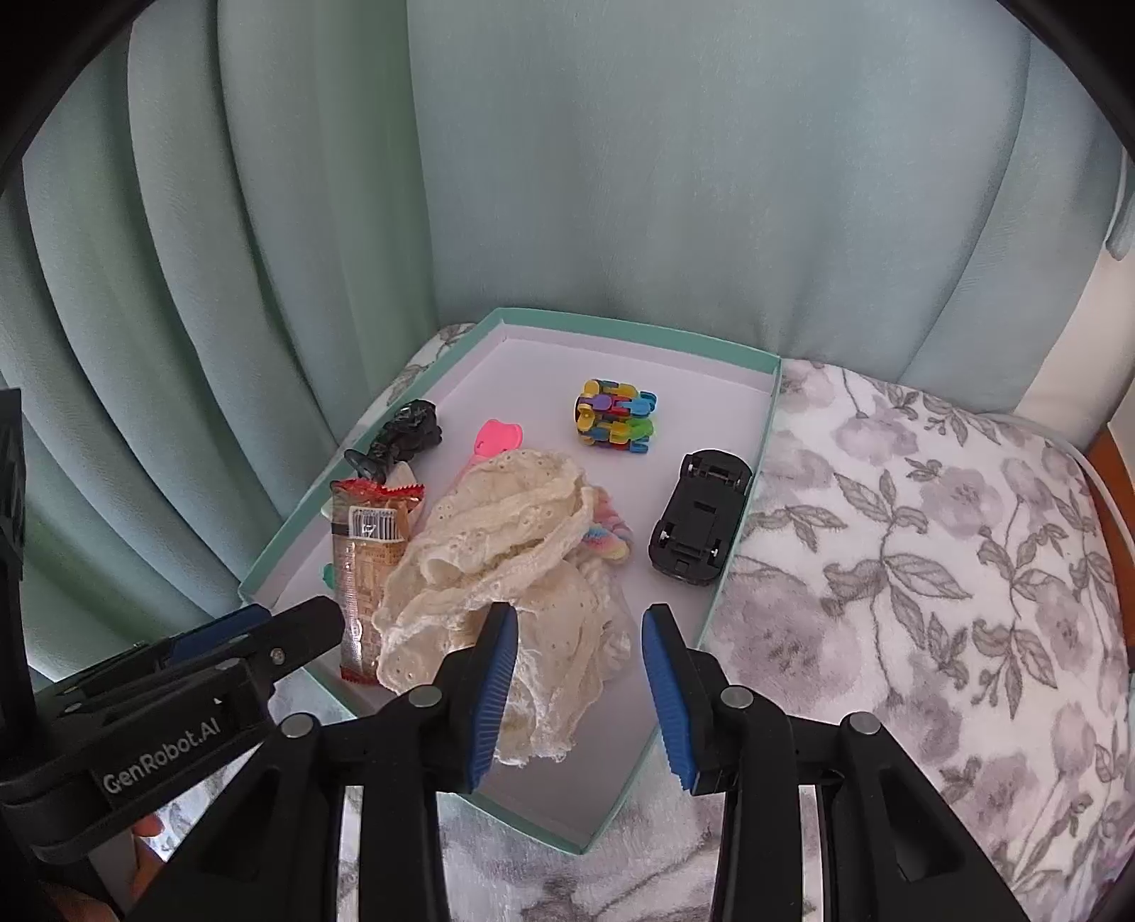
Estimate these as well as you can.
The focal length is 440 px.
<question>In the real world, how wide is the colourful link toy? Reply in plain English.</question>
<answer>Roughly 45 mm.</answer>
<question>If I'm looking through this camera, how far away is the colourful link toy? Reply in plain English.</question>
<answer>Around 232 mm.</answer>
